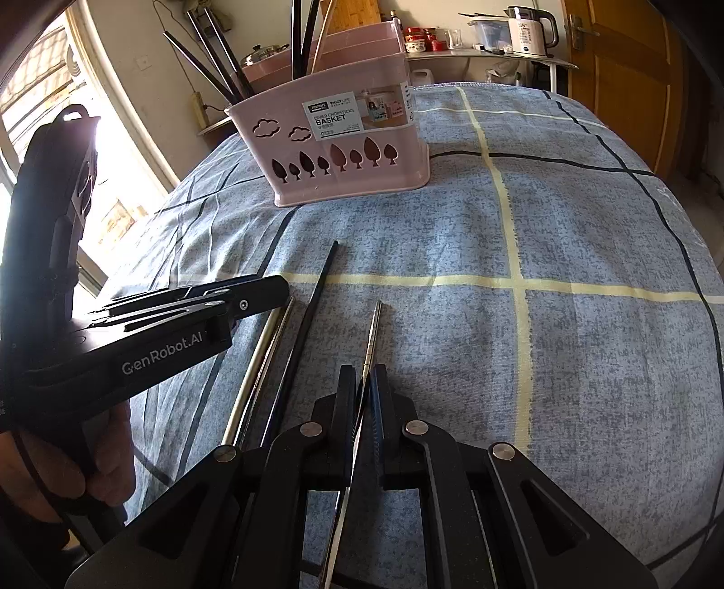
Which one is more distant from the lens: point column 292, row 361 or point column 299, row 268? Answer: Point column 299, row 268 lies farther out.
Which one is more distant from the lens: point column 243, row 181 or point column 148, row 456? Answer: Point column 243, row 181 lies farther out.
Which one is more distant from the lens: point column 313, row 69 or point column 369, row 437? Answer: Point column 313, row 69 lies farther out.
